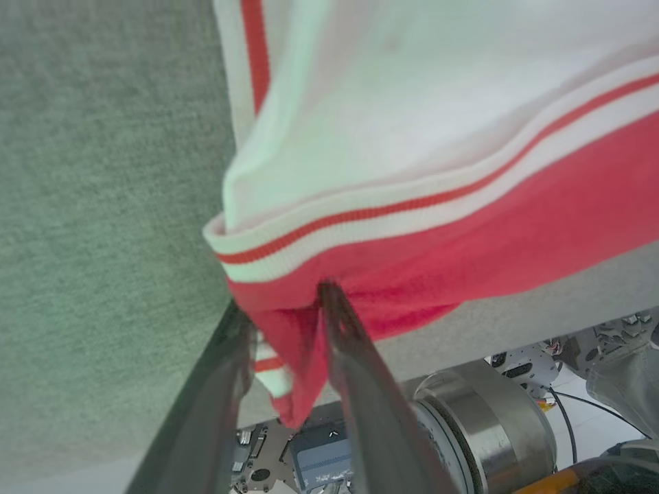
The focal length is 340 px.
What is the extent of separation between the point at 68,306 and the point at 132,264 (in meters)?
0.026

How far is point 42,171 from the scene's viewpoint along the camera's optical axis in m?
0.071

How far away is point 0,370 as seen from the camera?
0.320ft

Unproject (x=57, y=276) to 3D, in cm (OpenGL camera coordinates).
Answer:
(-7.6, -0.8, -8.6)

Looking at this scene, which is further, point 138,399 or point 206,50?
point 138,399

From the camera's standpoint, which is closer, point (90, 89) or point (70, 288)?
point (90, 89)

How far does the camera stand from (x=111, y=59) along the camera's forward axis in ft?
0.210

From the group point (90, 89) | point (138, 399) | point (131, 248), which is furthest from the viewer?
point (138, 399)

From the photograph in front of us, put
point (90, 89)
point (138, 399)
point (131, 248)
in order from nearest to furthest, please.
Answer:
point (90, 89)
point (131, 248)
point (138, 399)

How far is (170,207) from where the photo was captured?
3.29 inches

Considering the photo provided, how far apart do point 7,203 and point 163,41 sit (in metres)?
0.055

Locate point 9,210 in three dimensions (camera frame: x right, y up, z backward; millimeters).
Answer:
(-79, 9, -74)

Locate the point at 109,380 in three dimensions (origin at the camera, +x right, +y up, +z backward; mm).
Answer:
(-77, -47, -111)

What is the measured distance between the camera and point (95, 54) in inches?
2.48

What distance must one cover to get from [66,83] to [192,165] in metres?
0.031

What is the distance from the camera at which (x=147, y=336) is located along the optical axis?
0.346 feet

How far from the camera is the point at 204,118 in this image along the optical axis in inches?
2.94

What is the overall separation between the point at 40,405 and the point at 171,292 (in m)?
0.071

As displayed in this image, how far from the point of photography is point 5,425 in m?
0.108

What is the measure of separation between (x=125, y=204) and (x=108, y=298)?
0.033 metres

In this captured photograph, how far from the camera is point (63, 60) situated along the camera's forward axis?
62 mm

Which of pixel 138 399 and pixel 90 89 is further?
pixel 138 399
